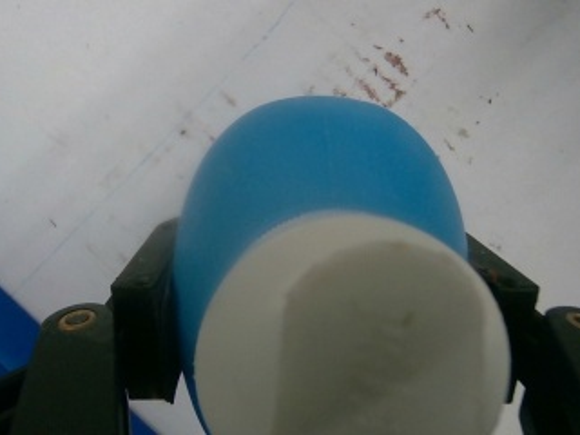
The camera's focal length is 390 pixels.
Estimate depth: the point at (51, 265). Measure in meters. 0.226 m.
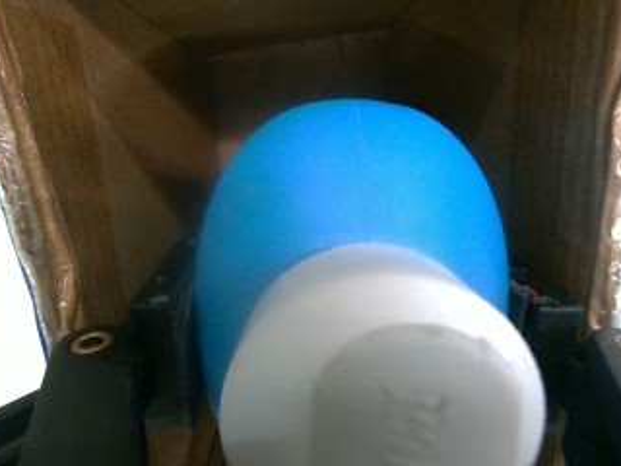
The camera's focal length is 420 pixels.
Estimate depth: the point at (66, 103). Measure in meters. 0.078 m.
